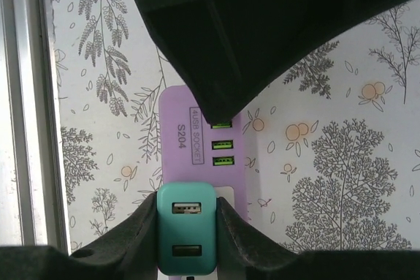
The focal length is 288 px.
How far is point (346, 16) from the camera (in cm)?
8.4
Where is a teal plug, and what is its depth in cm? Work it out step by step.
Position in the image: (186, 229)
Opposite edges: (186, 182), (186, 275)
Span in pixels = 275 - 182 = 93 px
Real span ≈ 3.9 cm
Distance from the camera = focal length · real span / span in pixels = 288 · 3.9 / 93 = 12.1 cm
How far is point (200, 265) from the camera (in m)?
0.120
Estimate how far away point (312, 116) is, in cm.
19.8
